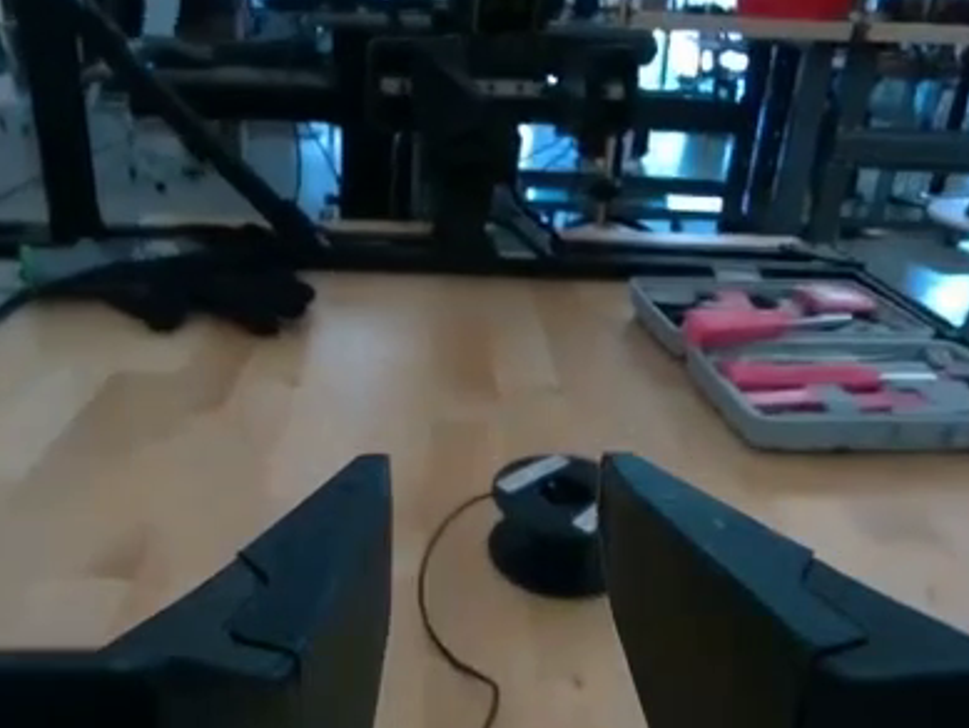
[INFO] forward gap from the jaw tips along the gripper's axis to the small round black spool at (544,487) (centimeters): 23.1
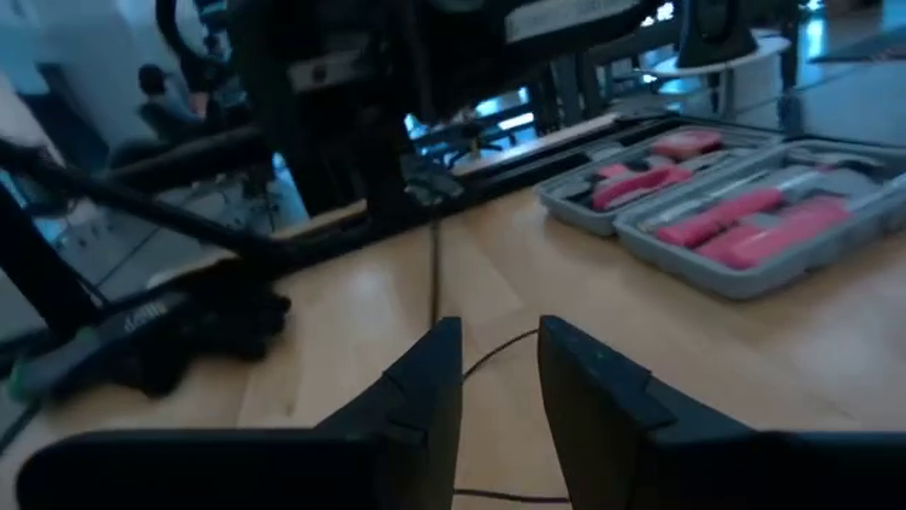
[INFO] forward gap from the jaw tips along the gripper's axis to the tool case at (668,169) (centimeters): 33.1
